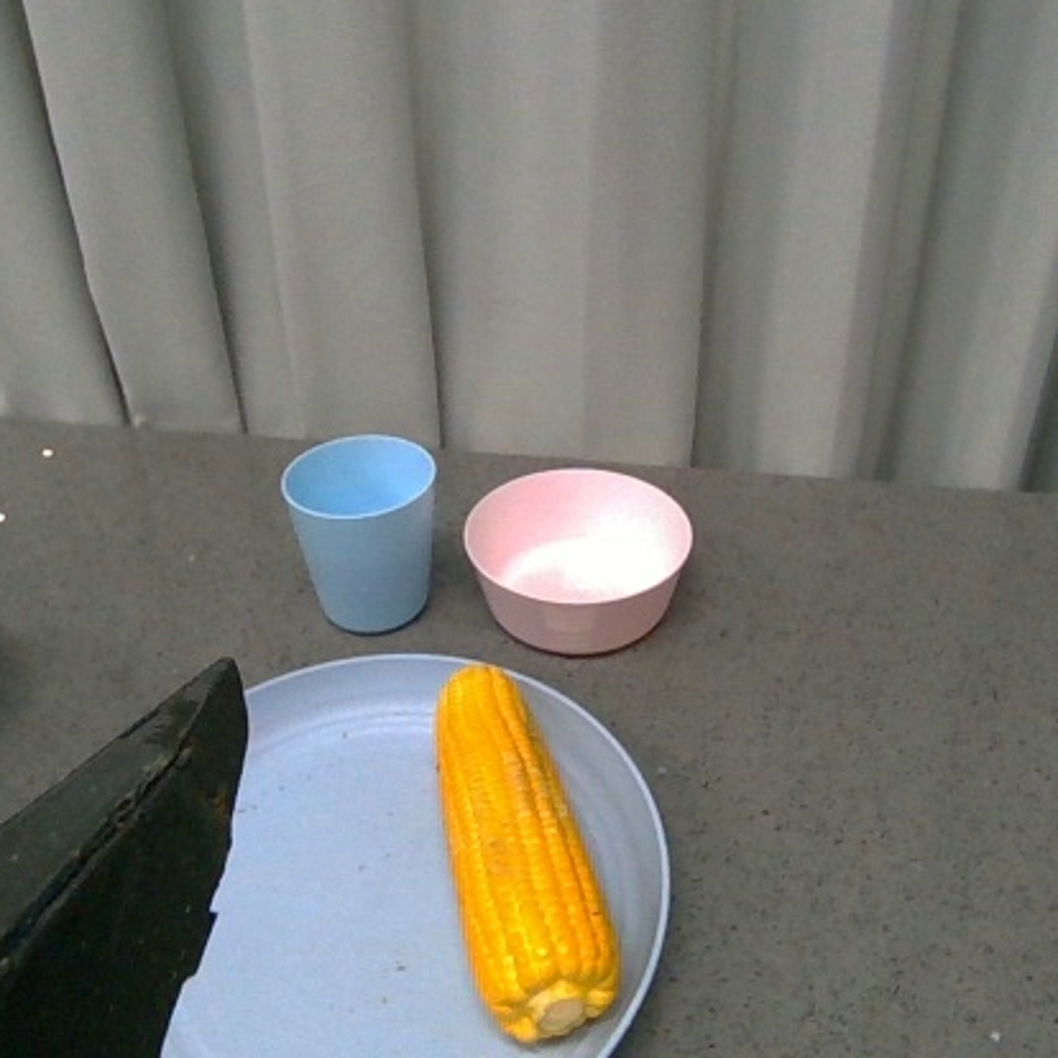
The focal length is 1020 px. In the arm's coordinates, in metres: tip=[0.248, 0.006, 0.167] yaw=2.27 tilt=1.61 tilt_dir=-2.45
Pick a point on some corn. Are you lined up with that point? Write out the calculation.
Corn: pixel (522, 857)
Going straight down, the gripper lands: below the image
Gap right in the image ≈ -0.027 m
Gap up in the image ≈ 0.173 m
Image right, in the arm's axes = (cos(yaw), sin(yaw)) = (cos(2.27), sin(2.27)) = (-0.644, 0.765)
Image up, in the arm's axes = (-sin(yaw), cos(yaw)) = (-0.765, -0.644)
Move = gap right × image right + gap up × image up = -0.027 × (-0.644, 0.765) + 0.173 × (-0.765, -0.644) = (-0.115, -0.132) m
New position = tip + move = (0.248, 0.006) + (-0.115, -0.132) = (0.133, -0.126) m
Length of the move = √((-0.115)² + (-0.132)²) = 0.175 m
Lined up (within 0.02 m)? 0.175 ≥ 0.02, so no
